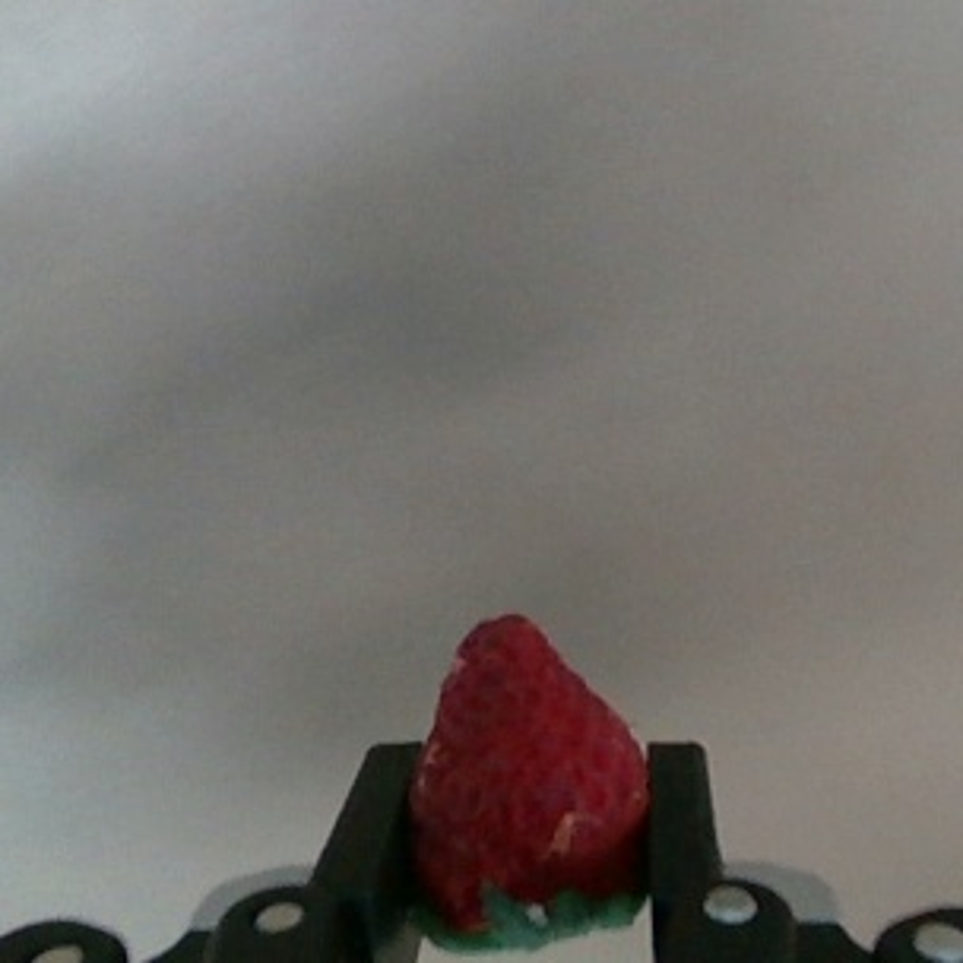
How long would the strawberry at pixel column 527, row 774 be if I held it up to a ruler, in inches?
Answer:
1.5 in
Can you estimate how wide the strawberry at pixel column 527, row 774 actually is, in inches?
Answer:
1.1 in
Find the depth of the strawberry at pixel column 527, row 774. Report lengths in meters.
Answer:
0.137 m
